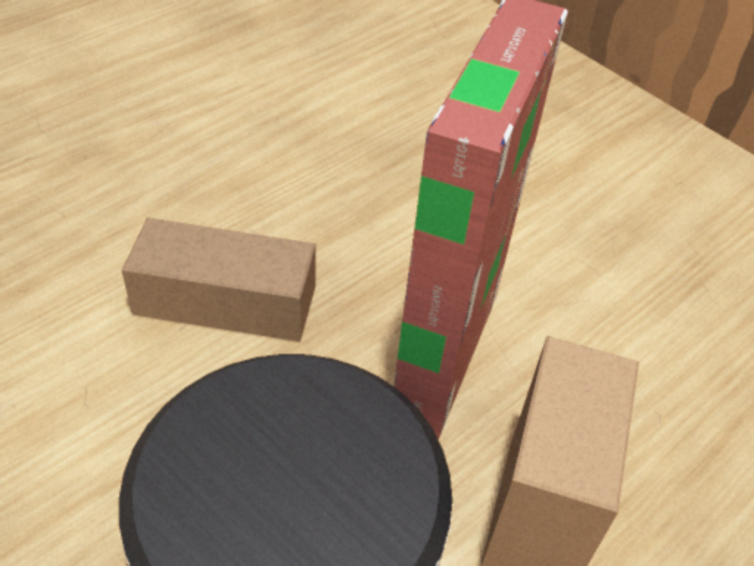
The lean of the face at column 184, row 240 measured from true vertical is 90 degrees.
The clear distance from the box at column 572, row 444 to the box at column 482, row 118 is 0.021 meters.
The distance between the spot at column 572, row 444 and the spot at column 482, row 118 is 0.080 meters.
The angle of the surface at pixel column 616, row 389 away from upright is 90 degrees.
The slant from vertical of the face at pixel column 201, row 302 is 0 degrees.
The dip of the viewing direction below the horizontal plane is 48 degrees.
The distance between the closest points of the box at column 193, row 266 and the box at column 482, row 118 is 0.039 meters.
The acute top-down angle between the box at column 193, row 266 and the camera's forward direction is 85 degrees.
